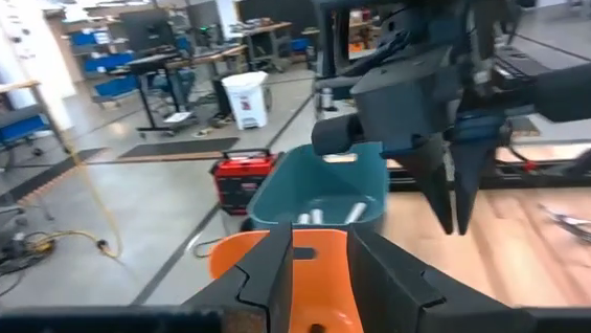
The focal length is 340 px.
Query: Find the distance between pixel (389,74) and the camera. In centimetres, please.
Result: 19 centimetres
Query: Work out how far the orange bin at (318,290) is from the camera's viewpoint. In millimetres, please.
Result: 425 millimetres
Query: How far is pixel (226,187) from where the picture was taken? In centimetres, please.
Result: 222 centimetres
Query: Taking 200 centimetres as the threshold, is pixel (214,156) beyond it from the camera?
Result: Yes
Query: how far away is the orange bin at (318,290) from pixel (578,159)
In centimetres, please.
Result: 51 centimetres
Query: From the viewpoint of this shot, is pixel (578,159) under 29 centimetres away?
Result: No
